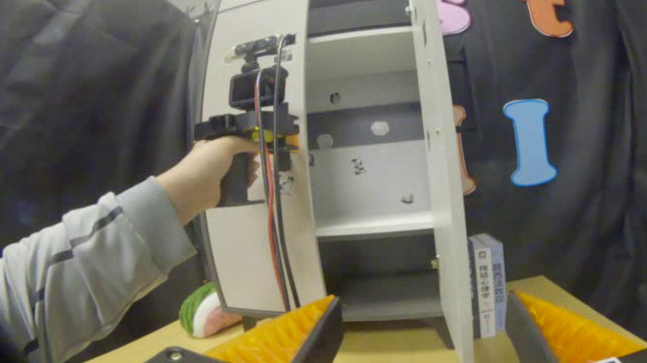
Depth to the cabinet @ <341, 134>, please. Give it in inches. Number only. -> 35.0
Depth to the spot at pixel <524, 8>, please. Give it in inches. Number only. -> 29.2
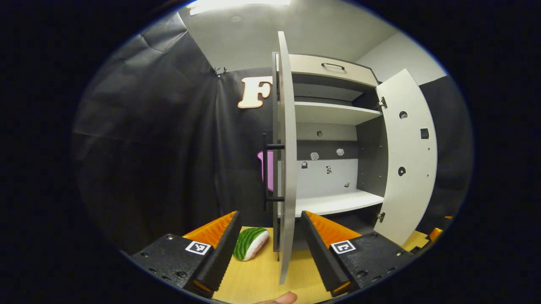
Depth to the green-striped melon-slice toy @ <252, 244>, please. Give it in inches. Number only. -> 19.8
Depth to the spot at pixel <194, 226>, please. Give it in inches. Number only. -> 20.3
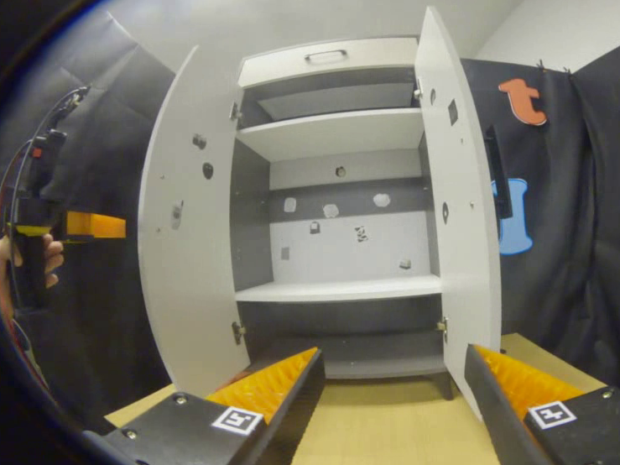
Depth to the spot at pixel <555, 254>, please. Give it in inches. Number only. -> 26.1
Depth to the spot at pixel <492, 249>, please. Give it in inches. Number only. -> 9.7
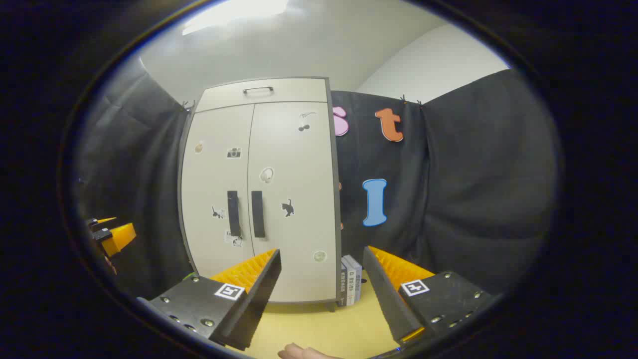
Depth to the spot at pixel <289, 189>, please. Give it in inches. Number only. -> 18.1
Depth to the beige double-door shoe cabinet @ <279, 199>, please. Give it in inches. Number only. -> 17.8
